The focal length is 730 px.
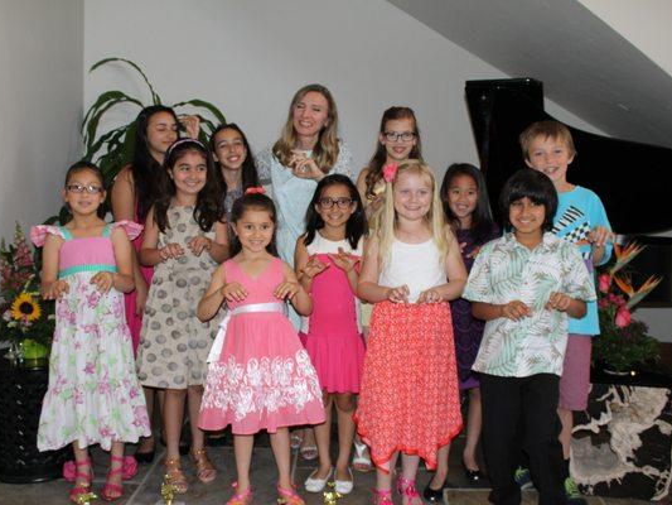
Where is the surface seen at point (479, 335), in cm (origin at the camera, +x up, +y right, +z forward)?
(-34, 59, 302)

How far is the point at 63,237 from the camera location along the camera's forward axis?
8.98ft

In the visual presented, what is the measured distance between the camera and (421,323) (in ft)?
8.32

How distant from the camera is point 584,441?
2864 millimetres

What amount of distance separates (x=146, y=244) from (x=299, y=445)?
1.18 m

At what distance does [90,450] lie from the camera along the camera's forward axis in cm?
328

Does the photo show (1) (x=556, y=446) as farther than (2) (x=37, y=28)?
No

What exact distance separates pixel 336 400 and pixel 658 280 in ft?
5.15

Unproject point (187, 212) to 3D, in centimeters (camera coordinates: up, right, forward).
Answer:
(16, -60, 291)

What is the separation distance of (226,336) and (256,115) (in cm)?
255

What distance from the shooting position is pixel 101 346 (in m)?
2.72

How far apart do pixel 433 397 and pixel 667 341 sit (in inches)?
122

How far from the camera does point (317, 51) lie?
192 inches

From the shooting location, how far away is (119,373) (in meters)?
2.74

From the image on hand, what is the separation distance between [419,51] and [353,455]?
279 centimetres

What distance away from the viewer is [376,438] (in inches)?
99.6

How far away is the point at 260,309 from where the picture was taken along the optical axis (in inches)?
103

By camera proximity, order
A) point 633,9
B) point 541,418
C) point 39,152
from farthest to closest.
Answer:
point 39,152, point 633,9, point 541,418

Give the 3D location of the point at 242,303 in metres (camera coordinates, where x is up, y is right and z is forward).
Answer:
(-0.18, -0.34, 2.61)

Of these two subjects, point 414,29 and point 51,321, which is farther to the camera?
point 414,29

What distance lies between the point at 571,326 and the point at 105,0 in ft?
12.4

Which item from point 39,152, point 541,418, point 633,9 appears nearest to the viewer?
point 541,418

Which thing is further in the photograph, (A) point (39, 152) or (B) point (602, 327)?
(A) point (39, 152)
